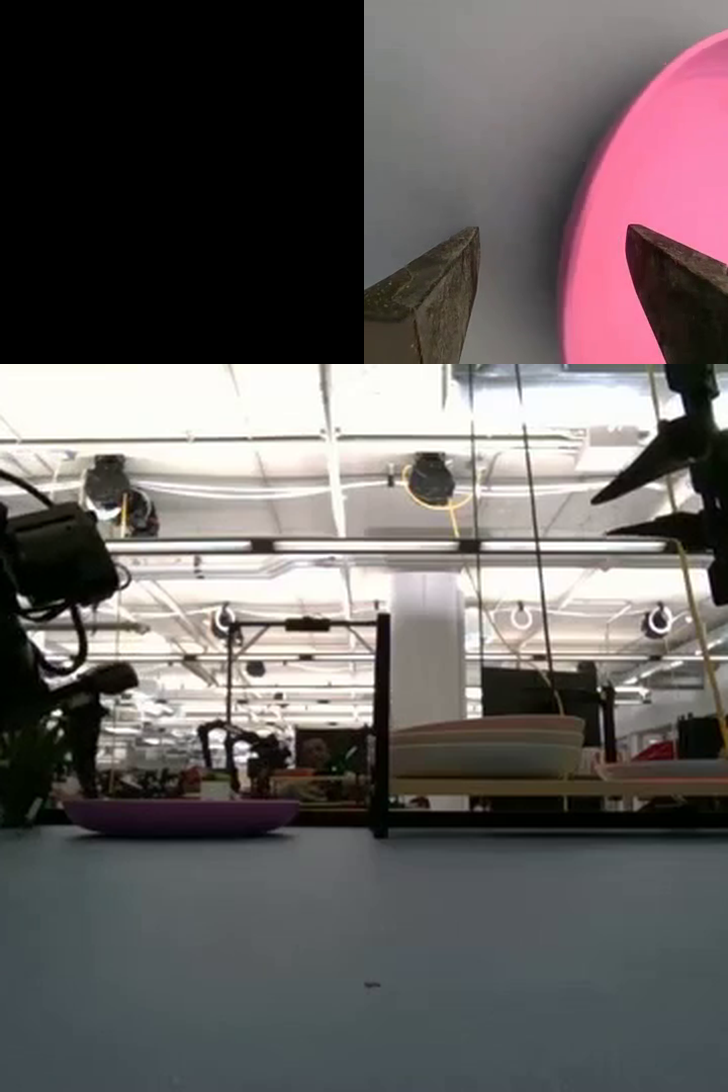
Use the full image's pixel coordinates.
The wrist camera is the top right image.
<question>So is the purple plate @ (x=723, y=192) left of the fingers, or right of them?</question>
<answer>right</answer>
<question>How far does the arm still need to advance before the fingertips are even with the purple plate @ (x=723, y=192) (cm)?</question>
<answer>roughly 6.1 centimeters</answer>
